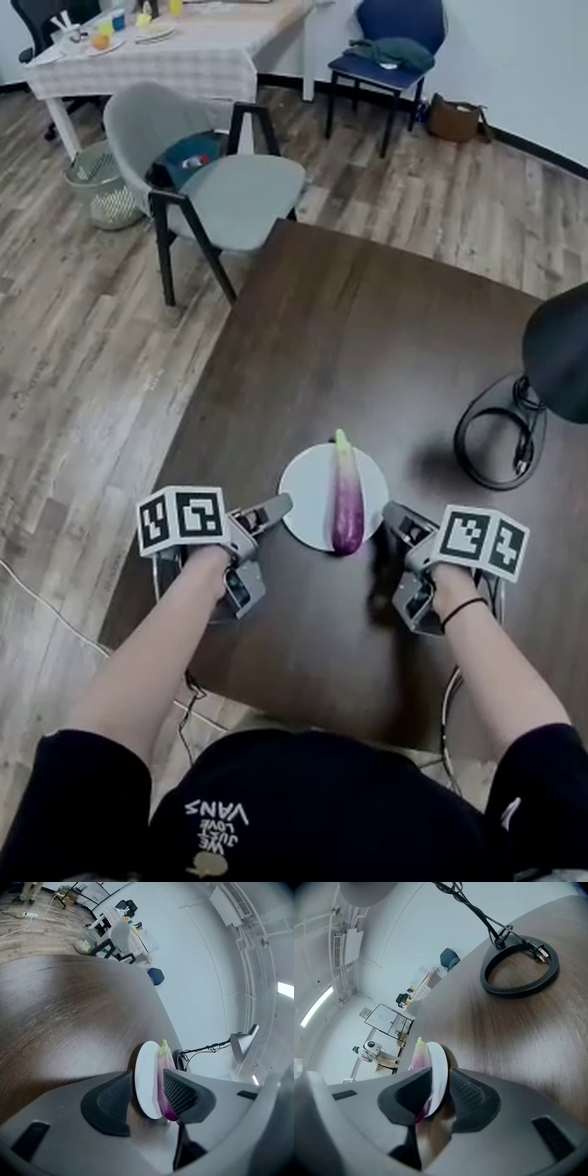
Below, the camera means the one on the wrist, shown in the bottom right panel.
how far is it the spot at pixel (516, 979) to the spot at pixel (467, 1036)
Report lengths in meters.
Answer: Around 0.12 m.
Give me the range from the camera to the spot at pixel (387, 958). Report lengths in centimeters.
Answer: The camera is 180 cm from the spot at pixel (387, 958).
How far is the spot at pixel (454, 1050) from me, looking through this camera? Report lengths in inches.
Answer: About 6 in from the camera.
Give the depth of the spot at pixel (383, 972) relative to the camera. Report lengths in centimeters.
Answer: That's 217 cm.
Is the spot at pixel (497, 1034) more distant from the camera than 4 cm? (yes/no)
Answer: Yes.
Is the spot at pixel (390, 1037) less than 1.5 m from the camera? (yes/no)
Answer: No.
